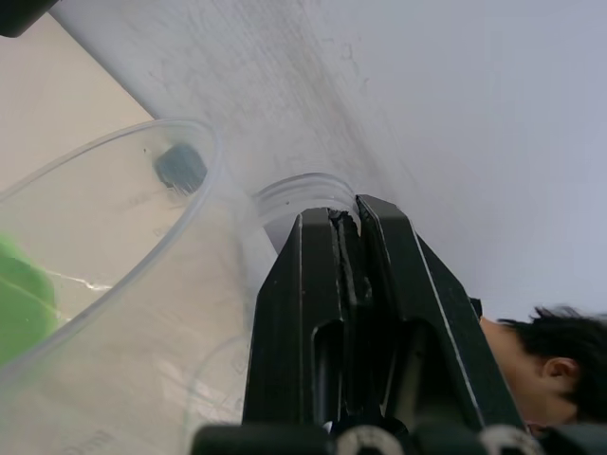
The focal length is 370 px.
3D dist point column 309, row 216 to point column 469, row 324 (mm): 36
depth order point column 123, row 97 vs point column 392, row 247 - farther: point column 123, row 97
point column 469, row 324 z distance from camera (mm): 61
point column 376, row 81 depth (from camera) (mm): 555
point column 285, row 70 range from camera (mm): 560
farther one between point column 232, row 79 and point column 309, row 216: point column 232, row 79
